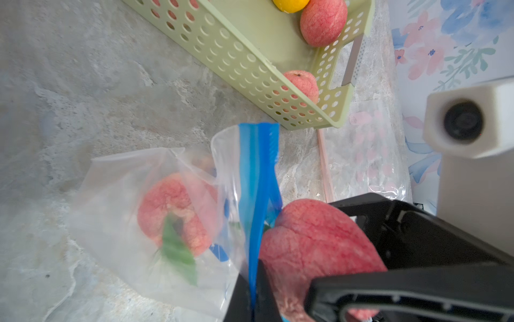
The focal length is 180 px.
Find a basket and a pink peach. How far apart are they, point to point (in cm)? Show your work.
Basket: at (240, 36), depth ≈ 15.2 cm
Pink peach: at (325, 14), depth ≈ 24.9 cm
Gap across the image ≈ 14.5 cm
Depth gap = 24.9 - 15.2 = 9.7 cm
Distance = sqrt(gap across the image^2 + depth gap^2) = sqrt(14.5^2 + 9.7^2) = 17.4 cm
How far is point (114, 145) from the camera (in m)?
0.17
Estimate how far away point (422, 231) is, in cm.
11.3
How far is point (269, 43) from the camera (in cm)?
26.4
